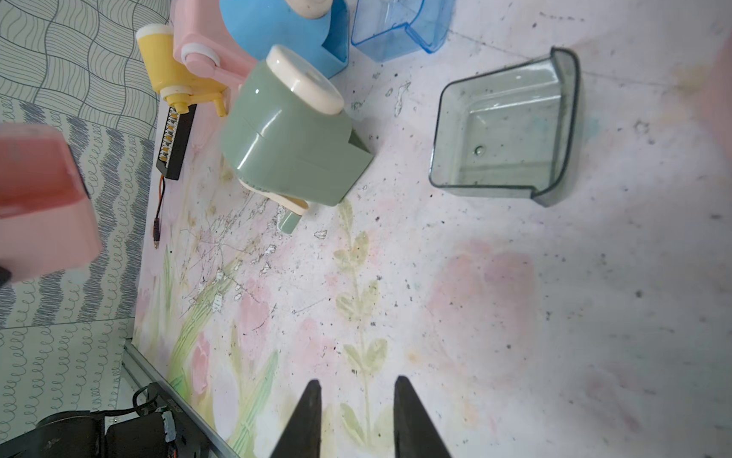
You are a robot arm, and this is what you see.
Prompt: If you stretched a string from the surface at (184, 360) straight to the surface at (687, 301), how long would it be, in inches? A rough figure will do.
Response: 18 in

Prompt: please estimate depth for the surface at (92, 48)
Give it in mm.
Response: 530 mm

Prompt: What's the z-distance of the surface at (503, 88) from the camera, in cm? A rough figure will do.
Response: 15 cm

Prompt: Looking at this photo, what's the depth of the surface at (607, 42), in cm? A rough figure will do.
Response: 13 cm

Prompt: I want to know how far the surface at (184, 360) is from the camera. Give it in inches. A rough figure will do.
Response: 15 in

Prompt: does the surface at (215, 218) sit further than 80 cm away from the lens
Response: nope

